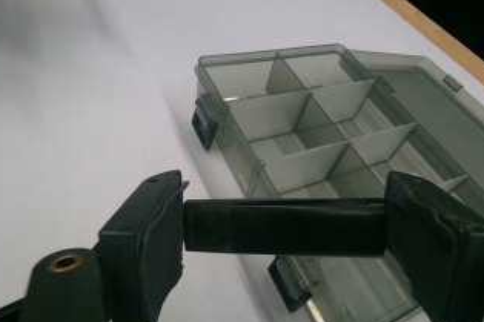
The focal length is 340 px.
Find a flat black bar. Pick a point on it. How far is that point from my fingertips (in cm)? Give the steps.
Where the fingertips would meet: at (280, 191), depth ≈ 11.2 cm
Flat black bar: at (285, 227), depth ≈ 8.7 cm
Ahead = object depth − fingertip depth = 8.7 − 11.2 = -2.5 cm
Right of the fingertips ≈ -0.1 cm
Down from the fingertips ≈ 0.8 cm
Distance = √(ahead² + right² + down²) = √((-2.5)² + (-0.1)² + 0.8²) = 2.6 cm
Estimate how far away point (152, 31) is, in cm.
31.2
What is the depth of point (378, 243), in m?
0.085
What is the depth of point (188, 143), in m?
0.238
